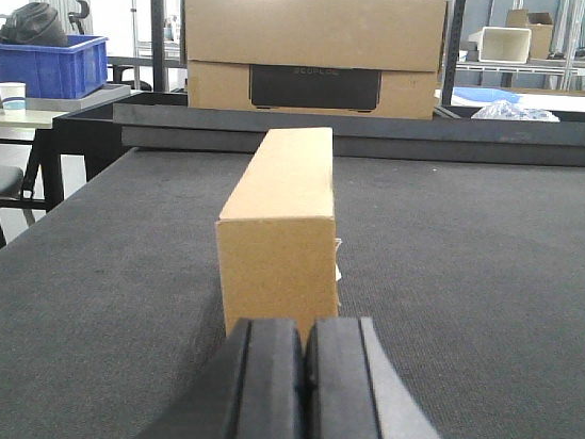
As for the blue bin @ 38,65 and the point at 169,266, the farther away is the blue bin @ 38,65.
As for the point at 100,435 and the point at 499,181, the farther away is the point at 499,181.
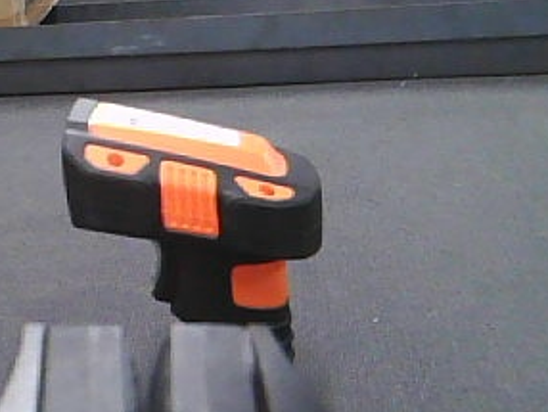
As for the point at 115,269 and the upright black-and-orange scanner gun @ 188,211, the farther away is the point at 115,269.
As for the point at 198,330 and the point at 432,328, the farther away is the point at 432,328.
